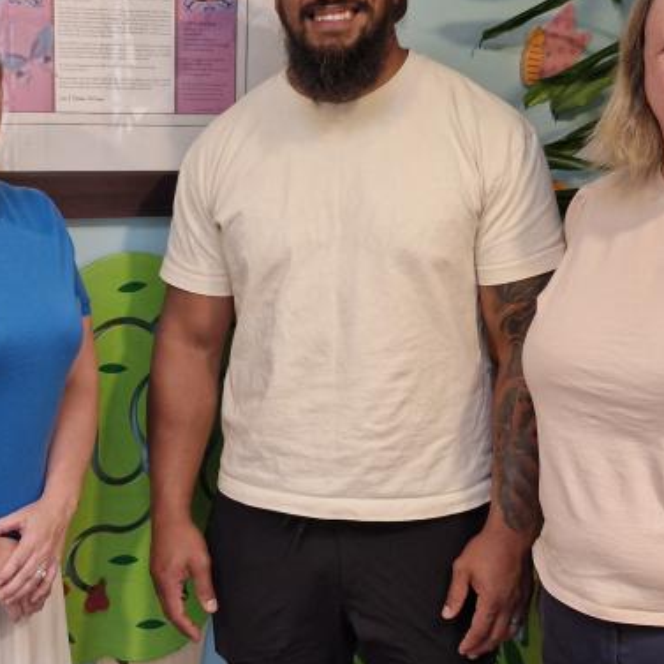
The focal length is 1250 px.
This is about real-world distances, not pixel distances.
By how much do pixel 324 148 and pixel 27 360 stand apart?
54 cm

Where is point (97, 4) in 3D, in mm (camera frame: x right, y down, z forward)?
(-378, -529, 1995)

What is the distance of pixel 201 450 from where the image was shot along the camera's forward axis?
2.00m

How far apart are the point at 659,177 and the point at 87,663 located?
1.28 meters

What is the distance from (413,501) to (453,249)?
0.37 meters

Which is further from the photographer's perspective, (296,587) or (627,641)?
(296,587)

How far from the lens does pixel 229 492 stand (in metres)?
1.88

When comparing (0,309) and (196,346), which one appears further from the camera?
(196,346)

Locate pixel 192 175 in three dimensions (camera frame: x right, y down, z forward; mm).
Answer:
(-214, -241, 1910)

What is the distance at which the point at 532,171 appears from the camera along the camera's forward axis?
184cm

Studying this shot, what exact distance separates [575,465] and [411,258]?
1.31 ft

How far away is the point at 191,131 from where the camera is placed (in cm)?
209

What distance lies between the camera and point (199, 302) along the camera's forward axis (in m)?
1.93

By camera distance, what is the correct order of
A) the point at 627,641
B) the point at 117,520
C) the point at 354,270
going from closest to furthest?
the point at 627,641, the point at 354,270, the point at 117,520

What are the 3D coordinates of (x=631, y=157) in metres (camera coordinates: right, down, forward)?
(0.38, -0.22, 1.56)

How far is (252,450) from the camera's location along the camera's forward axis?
1.84m

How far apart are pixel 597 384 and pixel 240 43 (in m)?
0.94

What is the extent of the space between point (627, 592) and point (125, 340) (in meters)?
0.98

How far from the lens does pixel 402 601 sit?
184 centimetres

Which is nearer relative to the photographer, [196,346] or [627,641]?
[627,641]

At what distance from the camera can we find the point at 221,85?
2.09 metres

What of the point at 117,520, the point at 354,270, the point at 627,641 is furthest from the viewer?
the point at 117,520

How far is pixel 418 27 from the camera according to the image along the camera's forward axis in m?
2.16
